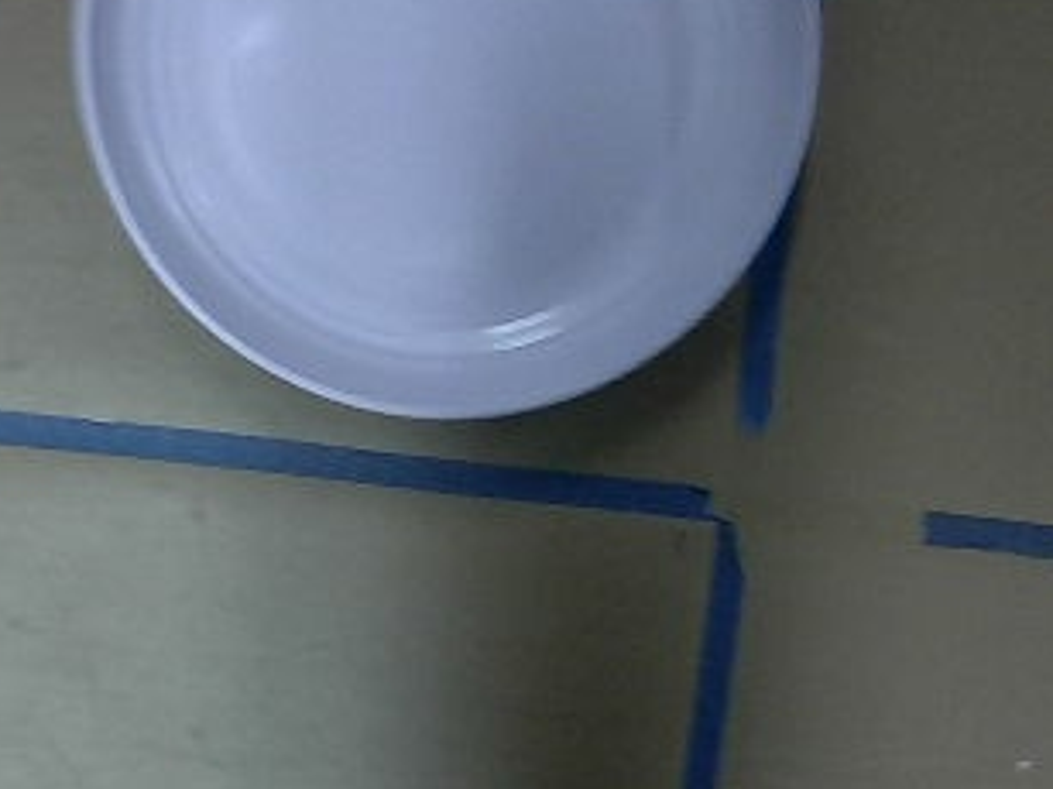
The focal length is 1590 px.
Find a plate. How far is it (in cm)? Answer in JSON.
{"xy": [447, 1], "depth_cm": 44.8}
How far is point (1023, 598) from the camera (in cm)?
47.7
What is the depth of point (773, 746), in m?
0.48
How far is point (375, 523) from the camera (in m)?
0.47
